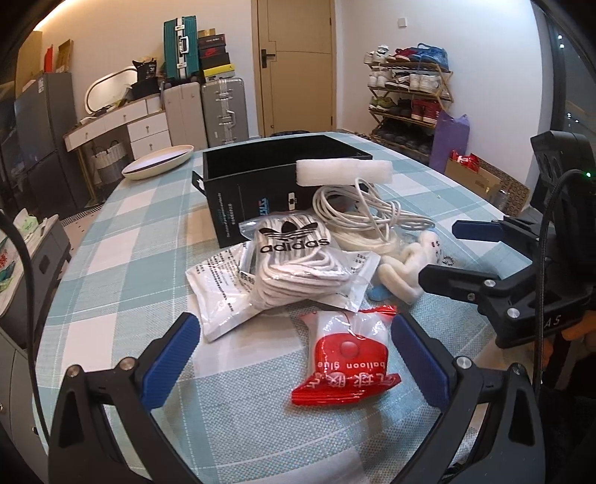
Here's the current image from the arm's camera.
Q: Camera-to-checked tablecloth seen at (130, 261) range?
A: 0.210 m.
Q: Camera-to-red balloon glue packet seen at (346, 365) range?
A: 0.108 m.
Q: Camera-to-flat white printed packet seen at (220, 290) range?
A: 0.168 m.
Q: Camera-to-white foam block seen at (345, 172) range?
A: 0.186 m.
